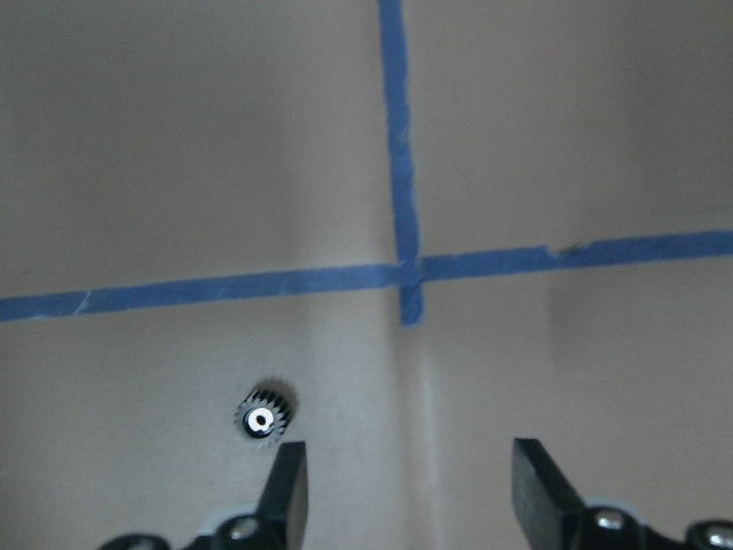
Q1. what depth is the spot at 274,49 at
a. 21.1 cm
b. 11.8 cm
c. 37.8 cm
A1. a

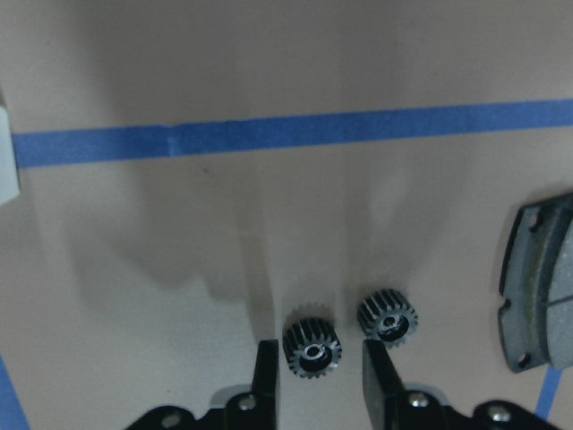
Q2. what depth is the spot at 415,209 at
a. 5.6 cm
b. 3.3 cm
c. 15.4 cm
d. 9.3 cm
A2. c

